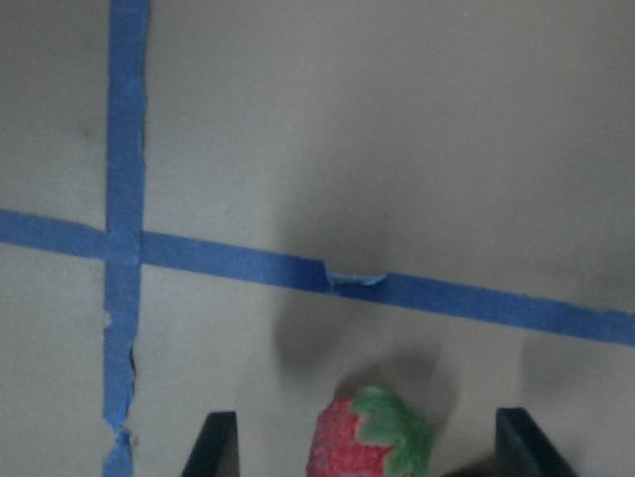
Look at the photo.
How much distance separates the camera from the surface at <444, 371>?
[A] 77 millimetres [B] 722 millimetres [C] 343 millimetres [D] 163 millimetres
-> D
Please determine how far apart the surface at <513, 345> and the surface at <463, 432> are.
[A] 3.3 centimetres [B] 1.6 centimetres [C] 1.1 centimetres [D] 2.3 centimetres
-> A
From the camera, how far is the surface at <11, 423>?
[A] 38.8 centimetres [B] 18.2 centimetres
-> B
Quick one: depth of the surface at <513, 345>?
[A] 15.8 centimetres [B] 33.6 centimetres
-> A
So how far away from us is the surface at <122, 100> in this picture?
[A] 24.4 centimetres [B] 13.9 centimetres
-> B
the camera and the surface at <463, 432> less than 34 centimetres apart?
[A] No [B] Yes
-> B
